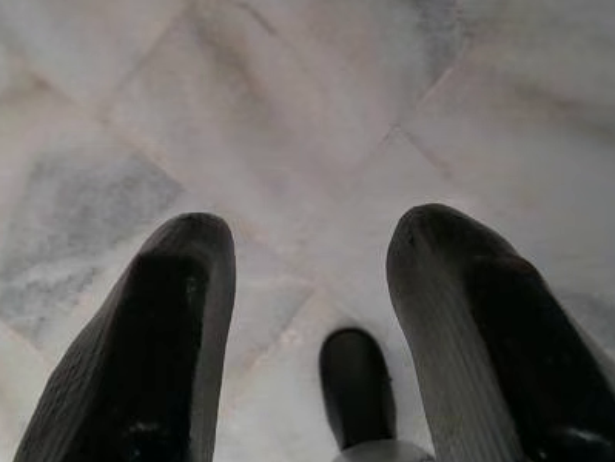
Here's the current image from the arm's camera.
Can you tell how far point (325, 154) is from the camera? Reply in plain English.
That's 70 cm.
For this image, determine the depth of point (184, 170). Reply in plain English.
Around 70 cm.
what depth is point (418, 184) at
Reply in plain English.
Roughly 69 cm from the viewpoint.
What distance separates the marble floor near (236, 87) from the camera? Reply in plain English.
About 71 cm from the camera.
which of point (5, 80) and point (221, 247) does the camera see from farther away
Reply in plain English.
Point (5, 80), it's more distant.
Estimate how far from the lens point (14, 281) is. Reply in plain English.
That's 71 cm.
